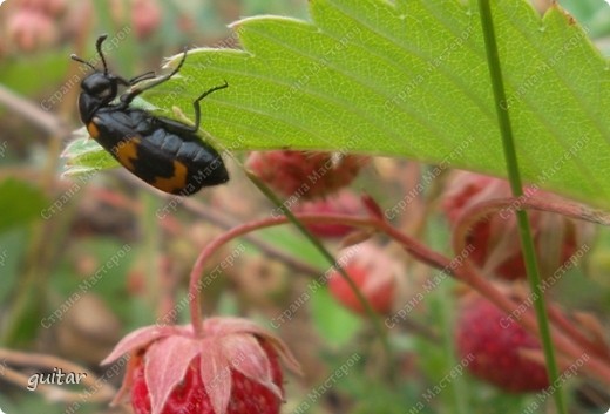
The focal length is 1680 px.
[INFO] the red strawberry seen at column 203, row 370 camera range: 12 cm
[INFO] depth to the black beetle: 13 cm
[INFO] lens-to-surface at column 480, row 106 distance: 12 cm
[INFO] distance between the surface at column 509, row 251 and the red strawberry seen at column 203, row 370: 3 cm
[INFO] z offset the surface at column 509, row 251 from the surface at column 555, row 73: 2 cm
[INFO] viewer distance to the surface at column 210, row 94: 12 cm
[INFO] measured distance the surface at column 210, row 94 to the surface at column 480, row 106: 2 cm
